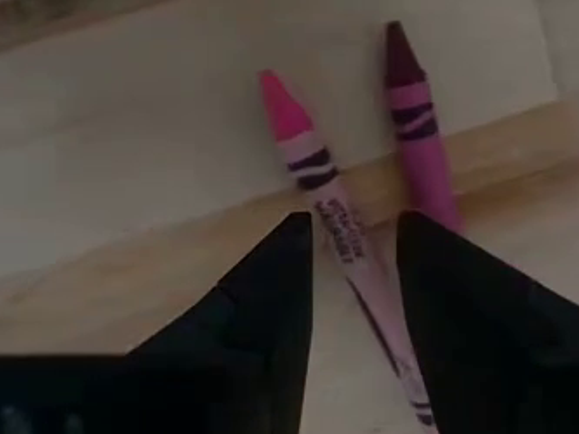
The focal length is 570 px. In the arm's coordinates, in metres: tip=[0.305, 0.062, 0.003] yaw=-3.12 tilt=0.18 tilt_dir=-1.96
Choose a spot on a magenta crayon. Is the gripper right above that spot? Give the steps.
Magenta crayon: pixel (308, 158)
Where the gripper would land: (356, 222)
Offset right in the image ~ -0.010 m
Offset up in the image ~ 0.014 m
Image right, in the arm's axes = (cos(yaw), sin(yaw)) = (cos(-3.12), sin(-3.12)) = (-1.000, -0.022)
Image up, in the arm's axes = (-sin(yaw), cos(yaw)) = (0.022, -1.000)
Move = offset right * image right + offset up * image up = -0.010 * (-1.000, -0.022) + 0.014 * (0.022, -1.000) = (0.010, -0.014) m
Goal = tip + move = (0.305, 0.062) + (0.010, -0.014) = (0.315, 0.048) m
Distance to move = sqrt(0.010**2 + (-0.014)**2) = 0.017 m
Lined up (within 0.02 m)? 0.017 < 0.02, so yes
